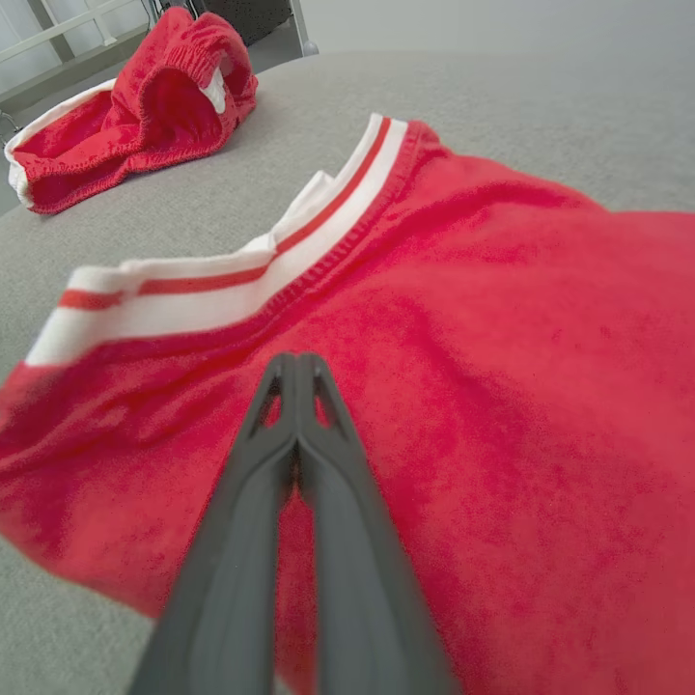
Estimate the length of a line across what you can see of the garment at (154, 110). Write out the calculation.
Real size ≈ 18.5 cm
Edge pixels: (33, 210), (240, 41)
Apparent size = sqrt((240 - 33)^2 + (210 - 41)^2) = 267 px
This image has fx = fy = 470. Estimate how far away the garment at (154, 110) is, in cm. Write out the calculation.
Depth = focal length * real size / apparent size = 470 * 18.5 / 267 = 32.6 cm
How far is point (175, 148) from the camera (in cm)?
33.1
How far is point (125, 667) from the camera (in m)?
0.119
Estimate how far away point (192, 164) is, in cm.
32.3
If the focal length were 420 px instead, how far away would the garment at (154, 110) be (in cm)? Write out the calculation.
Depth = focal length * real size / apparent size = 420 * 18.5 / 267 = 29.1 cm
